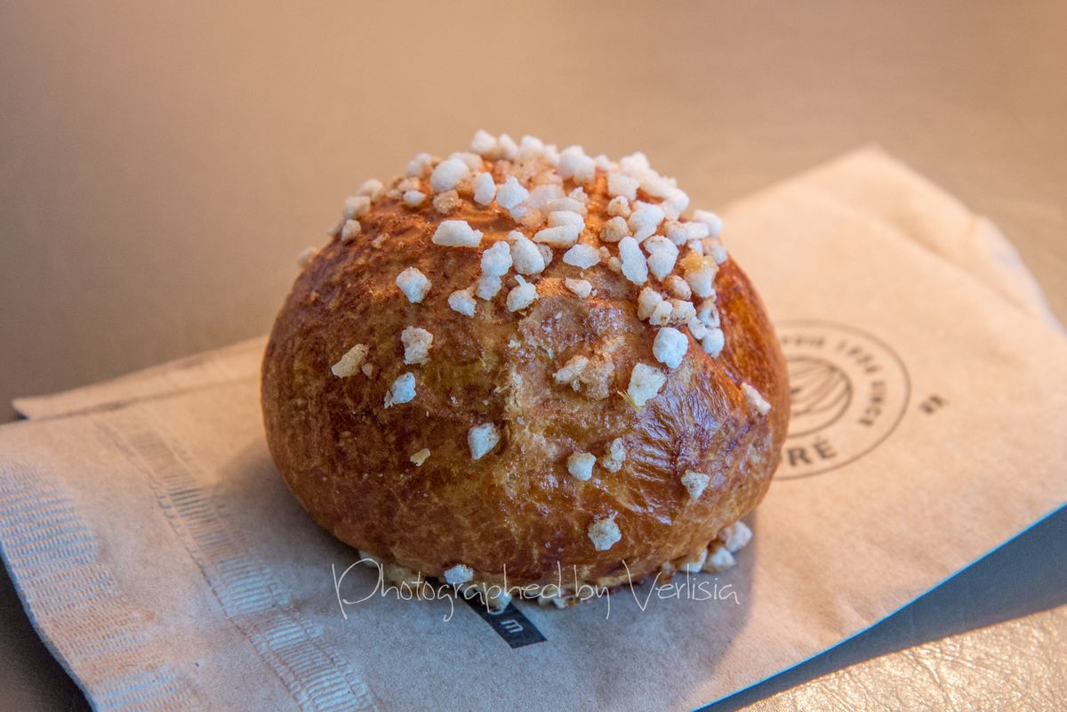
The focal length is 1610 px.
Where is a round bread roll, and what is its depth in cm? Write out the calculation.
Location: (527, 375)
Opposite edges: (271, 345), (788, 408)
Size in pixels = sqrt((788 - 271)^2 + (408 - 345)^2) = 521 px
Actual size ≈ 9.3 cm
Depth = focal length * actual size / size in pixels = 1610 * 9.3 / 521 = 28.7 cm
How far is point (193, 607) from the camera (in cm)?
29.1
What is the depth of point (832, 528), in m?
0.321
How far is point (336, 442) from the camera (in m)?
0.291
